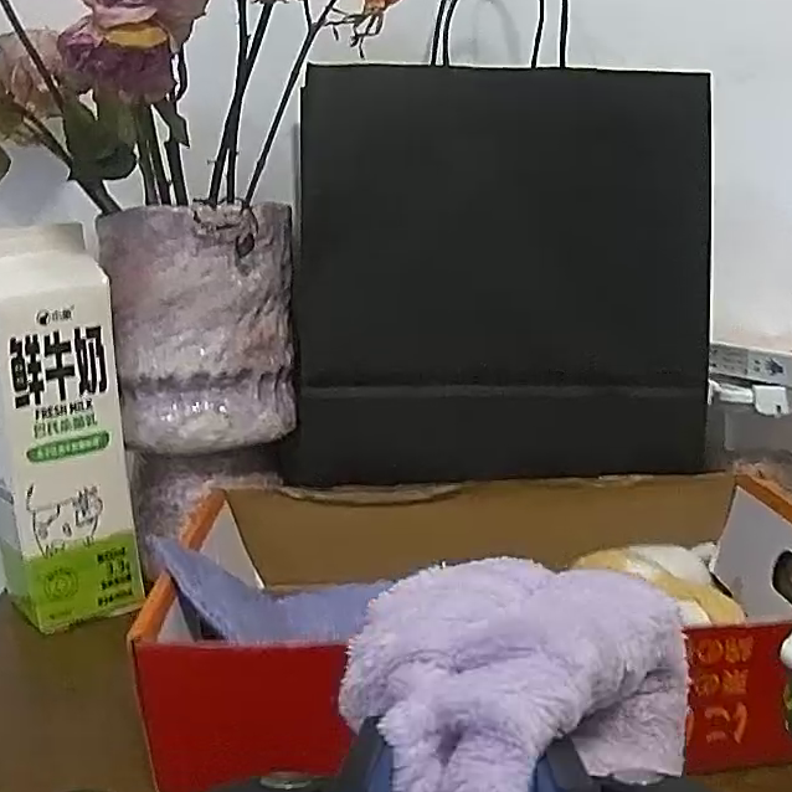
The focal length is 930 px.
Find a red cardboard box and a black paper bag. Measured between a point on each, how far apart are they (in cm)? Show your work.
Red cardboard box: at (230, 711), depth ≈ 33.3 cm
Black paper bag: at (499, 235), depth ≈ 53.5 cm
Difference in the image plane ≈ 26.3 cm
Depth difference = 53.5 - 33.3 = 20.2 cm
Distance = √(difference in the image plane² + depth difference²) = √(26.3² + 20.2²) = 33.2 cm
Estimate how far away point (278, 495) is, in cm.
53.8
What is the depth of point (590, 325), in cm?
55.0
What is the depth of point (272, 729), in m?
0.337
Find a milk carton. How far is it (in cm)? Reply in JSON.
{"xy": [44, 364], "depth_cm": 46.9}
